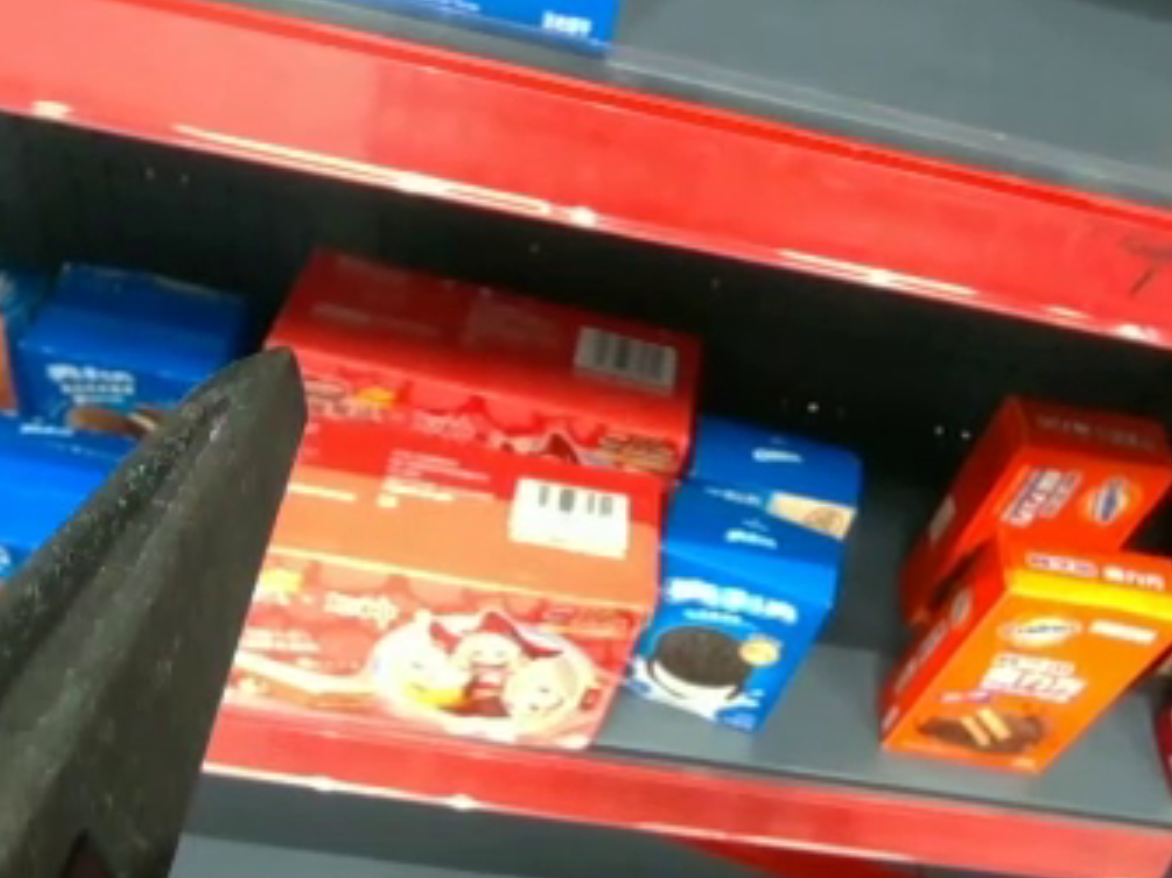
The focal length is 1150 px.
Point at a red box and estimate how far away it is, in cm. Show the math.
Position in the image: (456, 362)
Endpoints: (278, 323), (691, 419)
Apparent span = √((691 - 278)² + (419 - 323)²) = 424 px
Actual span ≈ 23.2 cm
Depth = focal length × actual span / apparent span = 1150 × 23.2 / 424 = 62.9 cm
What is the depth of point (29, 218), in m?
0.731
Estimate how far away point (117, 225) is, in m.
0.731
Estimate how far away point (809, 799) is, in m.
0.689
